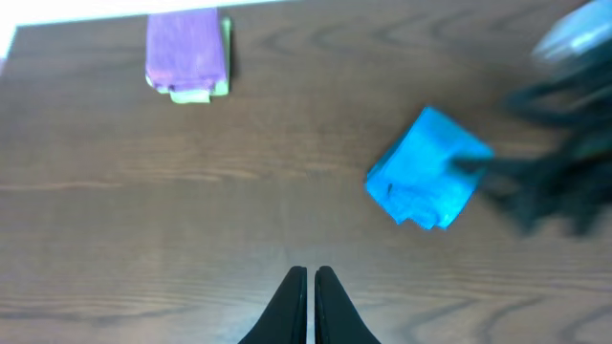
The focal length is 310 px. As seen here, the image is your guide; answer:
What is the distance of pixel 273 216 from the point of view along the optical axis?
45.2 cm

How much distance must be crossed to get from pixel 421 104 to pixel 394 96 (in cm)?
4.3

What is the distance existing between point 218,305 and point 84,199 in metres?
0.28

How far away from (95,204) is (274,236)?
0.29 m

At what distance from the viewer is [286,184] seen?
1.524ft

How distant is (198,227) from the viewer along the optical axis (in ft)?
1.50

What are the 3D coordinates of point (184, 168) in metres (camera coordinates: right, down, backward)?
(-0.196, -0.006, -0.489)

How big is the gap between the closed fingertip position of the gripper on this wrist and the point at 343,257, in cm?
34.3

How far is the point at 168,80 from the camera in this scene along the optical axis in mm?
457

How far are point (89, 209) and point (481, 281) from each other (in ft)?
1.90

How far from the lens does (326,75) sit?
0.52 m

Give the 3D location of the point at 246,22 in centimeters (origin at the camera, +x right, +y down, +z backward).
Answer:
(-11.5, -27.7, -57.1)

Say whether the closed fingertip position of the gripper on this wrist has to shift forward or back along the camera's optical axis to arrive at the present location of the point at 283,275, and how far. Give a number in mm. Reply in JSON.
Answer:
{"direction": "forward", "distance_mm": 329}

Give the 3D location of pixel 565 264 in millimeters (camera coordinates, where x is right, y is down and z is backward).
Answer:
(331, 118, -395)

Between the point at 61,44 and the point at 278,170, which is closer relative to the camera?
the point at 278,170

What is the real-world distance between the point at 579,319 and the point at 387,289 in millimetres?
230

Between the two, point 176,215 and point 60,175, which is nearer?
point 176,215

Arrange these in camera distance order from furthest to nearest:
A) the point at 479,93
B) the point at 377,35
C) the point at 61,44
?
the point at 61,44
the point at 377,35
the point at 479,93

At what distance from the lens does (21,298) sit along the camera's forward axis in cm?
44.7

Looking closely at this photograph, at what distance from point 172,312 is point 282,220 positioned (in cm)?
19.5

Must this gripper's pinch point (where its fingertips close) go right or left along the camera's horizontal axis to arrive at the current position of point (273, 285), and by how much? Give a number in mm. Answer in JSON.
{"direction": "left", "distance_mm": 46}

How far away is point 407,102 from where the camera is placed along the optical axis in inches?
19.24

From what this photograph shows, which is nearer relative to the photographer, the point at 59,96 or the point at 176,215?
the point at 176,215

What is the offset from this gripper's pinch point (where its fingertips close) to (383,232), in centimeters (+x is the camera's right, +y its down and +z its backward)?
(10.5, 5.0, -33.4)

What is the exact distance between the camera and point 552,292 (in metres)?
0.39

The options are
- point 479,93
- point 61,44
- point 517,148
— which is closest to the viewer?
point 517,148

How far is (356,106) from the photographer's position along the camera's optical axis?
1.625ft
